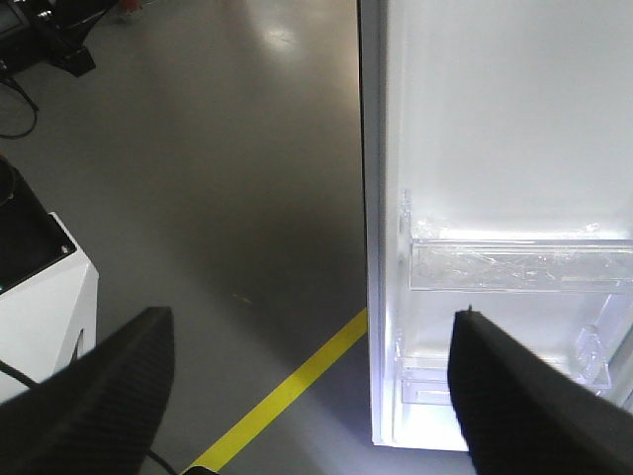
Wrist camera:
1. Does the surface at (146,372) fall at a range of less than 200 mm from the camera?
Yep.
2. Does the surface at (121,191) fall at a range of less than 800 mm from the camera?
Nope.
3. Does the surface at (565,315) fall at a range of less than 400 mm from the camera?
Nope.
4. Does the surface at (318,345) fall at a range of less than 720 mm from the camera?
Nope.
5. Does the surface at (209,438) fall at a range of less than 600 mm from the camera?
Nope.
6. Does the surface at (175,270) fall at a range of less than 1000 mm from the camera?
Nope.
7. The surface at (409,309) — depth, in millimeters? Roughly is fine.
687 mm.
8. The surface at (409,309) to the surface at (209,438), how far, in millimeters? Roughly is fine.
737 mm.
